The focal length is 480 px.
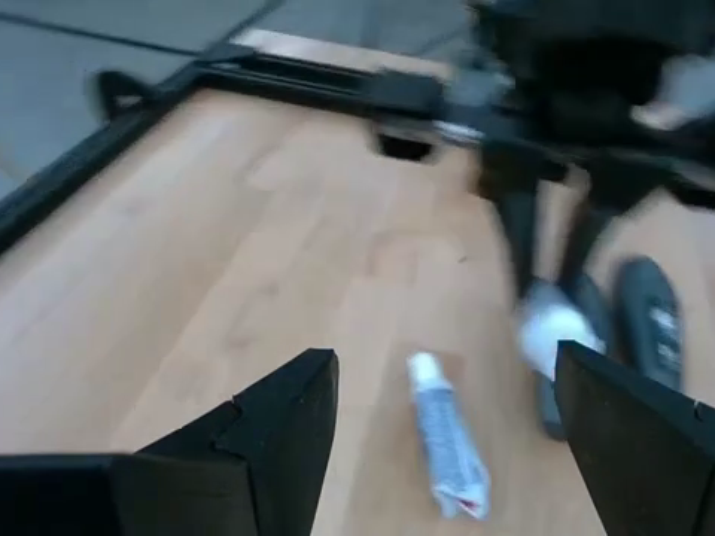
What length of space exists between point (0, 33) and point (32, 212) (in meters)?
3.017

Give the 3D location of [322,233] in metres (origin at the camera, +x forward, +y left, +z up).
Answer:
(0.409, 0.028, 0.029)

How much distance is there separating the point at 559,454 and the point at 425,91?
0.220 meters

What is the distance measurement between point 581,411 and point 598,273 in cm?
33.3

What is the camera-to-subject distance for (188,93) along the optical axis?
1.818 feet

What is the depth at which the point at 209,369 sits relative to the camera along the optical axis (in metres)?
0.316

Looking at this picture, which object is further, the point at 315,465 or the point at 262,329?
the point at 262,329

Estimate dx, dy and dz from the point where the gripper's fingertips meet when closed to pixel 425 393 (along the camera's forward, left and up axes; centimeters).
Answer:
(17.4, -2.0, -5.4)

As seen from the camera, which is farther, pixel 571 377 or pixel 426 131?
pixel 426 131

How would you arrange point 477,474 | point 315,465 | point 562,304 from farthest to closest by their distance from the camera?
point 477,474
point 562,304
point 315,465

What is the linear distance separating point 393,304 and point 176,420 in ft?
0.526

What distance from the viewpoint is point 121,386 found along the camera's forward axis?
309 millimetres

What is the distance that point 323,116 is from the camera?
53.9cm

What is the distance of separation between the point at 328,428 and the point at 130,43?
3.078m

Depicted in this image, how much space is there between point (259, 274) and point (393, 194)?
14.9cm

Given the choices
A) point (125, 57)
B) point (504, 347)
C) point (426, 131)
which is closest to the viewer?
point (426, 131)

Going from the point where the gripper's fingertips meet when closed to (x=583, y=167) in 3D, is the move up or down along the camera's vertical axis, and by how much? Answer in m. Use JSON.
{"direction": "up", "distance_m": 0.063}

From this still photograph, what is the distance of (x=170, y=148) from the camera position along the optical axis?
1.604 ft

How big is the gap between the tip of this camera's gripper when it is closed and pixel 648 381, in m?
0.042

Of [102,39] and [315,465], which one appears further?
[102,39]

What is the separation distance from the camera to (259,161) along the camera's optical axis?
18.79 inches

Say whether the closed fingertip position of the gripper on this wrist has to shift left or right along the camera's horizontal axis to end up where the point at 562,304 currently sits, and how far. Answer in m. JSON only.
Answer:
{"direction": "right", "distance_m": 0.059}

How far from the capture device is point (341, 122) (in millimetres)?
531

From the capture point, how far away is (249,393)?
0.079 metres

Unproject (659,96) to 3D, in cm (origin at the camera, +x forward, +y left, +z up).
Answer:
(18.4, -12.2, 7.0)

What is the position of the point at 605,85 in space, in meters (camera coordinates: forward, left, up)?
(0.186, -0.100, 0.074)

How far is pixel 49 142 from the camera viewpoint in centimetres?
200.4
